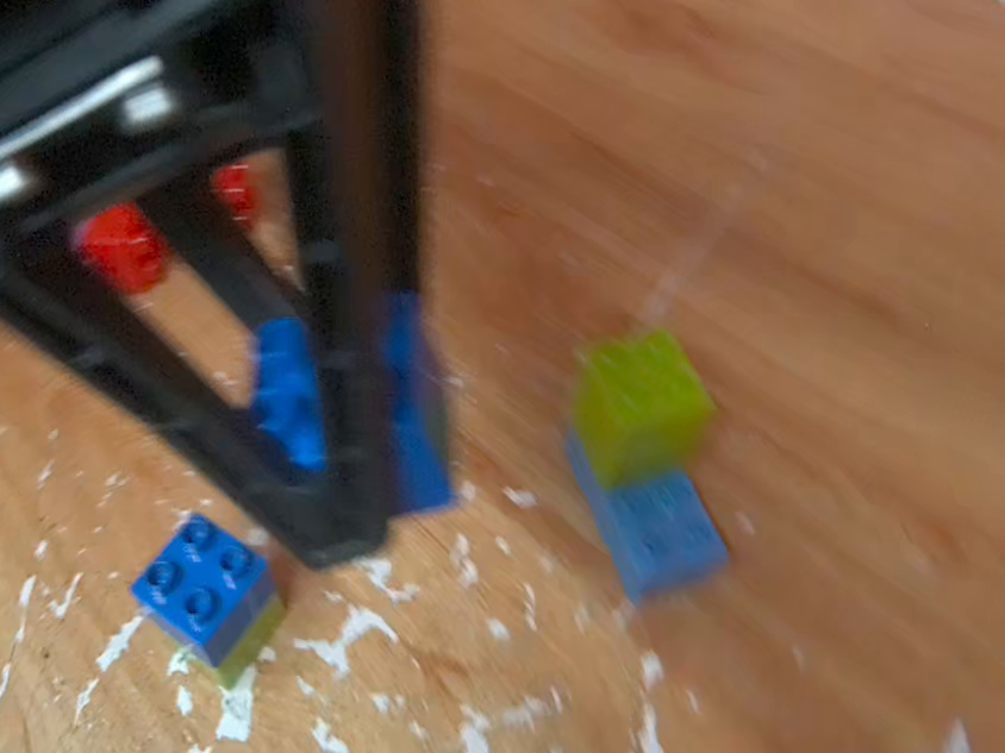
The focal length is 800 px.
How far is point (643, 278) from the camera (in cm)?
36.9
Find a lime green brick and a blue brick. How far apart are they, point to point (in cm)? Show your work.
Lime green brick: at (645, 406), depth ≈ 27.0 cm
Blue brick: at (661, 540), depth ≈ 27.4 cm
Gap in the image plane ≈ 4.3 cm
Depth gap = 27.4 − 27.0 = 0.4 cm
Total distance = √(gap in the image plane² + depth gap²) = √(4.3² + 0.4²) = 4.3 cm
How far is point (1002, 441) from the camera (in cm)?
31.2
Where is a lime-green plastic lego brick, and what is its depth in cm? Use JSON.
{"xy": [272, 614], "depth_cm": 27.2}
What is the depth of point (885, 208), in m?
0.388
